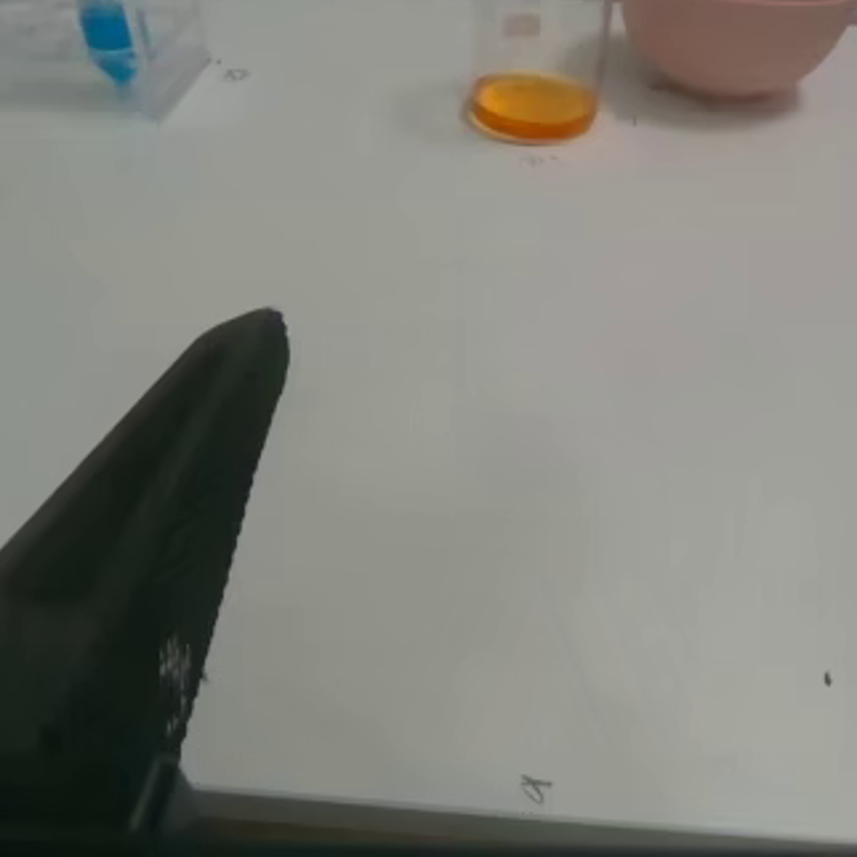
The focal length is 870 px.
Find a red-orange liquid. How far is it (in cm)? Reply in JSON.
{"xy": [530, 107], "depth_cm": 47.5}
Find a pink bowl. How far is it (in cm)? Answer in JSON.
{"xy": [738, 35], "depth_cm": 46.9}
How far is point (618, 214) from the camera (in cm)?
42.2
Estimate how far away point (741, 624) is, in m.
0.254
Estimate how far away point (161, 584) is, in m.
0.081
